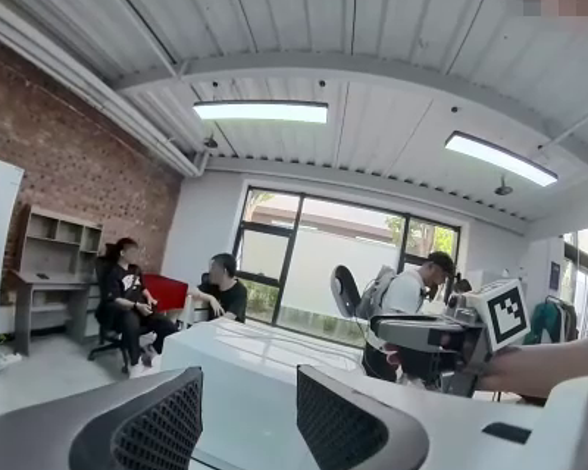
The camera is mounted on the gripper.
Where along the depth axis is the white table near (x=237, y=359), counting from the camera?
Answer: By my estimate, the white table near (x=237, y=359) is 0.42 m from the camera.
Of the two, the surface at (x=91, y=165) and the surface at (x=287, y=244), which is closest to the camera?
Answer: Checking the surface at (x=91, y=165) against the surface at (x=287, y=244), the one with less depth is the surface at (x=91, y=165).
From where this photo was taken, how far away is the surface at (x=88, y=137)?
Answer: The scene depth at the surface at (x=88, y=137) is 1.73 m.
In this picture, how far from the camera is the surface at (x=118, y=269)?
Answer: The surface at (x=118, y=269) sits 1.74 m from the camera.
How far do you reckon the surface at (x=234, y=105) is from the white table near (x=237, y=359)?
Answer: The straight-line distance between the surface at (x=234, y=105) and the white table near (x=237, y=359) is 2.00 m.
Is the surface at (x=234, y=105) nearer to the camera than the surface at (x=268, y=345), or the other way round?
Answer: The nearer to the camera, of the surface at (x=268, y=345) and the surface at (x=234, y=105), is the surface at (x=268, y=345).
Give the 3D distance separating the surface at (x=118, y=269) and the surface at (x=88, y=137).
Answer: The direct distance between the surface at (x=118, y=269) and the surface at (x=88, y=137) works out to 1.55 m.
